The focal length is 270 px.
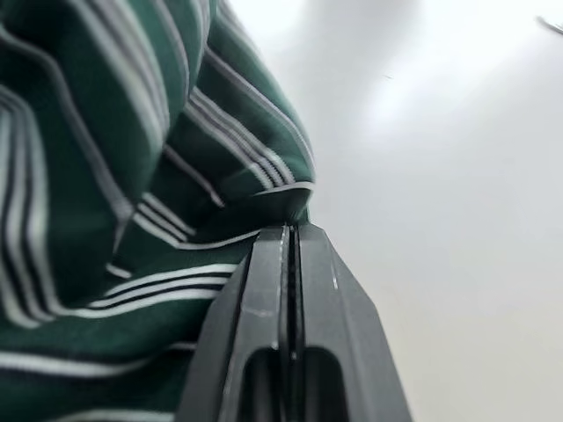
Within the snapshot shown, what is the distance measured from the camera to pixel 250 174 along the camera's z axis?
93 millimetres

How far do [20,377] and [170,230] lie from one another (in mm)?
51

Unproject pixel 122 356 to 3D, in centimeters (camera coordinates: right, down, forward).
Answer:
(-4.0, 3.3, 6.6)

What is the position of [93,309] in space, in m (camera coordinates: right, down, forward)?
(-0.053, 0.024, 0.075)

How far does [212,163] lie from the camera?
0.095m

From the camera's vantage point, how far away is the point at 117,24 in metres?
0.065

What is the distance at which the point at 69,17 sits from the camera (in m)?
0.060

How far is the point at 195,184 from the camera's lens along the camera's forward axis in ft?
0.312

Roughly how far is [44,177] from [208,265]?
4.9 centimetres

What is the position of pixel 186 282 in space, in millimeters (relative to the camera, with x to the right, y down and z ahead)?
(-29, 17, 79)

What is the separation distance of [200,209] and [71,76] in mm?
49

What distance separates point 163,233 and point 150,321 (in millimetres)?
31

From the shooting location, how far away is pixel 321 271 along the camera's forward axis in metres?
0.064

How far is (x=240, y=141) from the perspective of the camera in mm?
96

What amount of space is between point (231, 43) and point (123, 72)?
0.148 feet

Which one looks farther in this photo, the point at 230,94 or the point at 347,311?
the point at 230,94

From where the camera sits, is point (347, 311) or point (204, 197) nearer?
point (347, 311)

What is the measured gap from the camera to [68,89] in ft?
0.218

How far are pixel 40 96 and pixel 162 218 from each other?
0.044m

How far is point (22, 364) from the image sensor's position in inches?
2.43
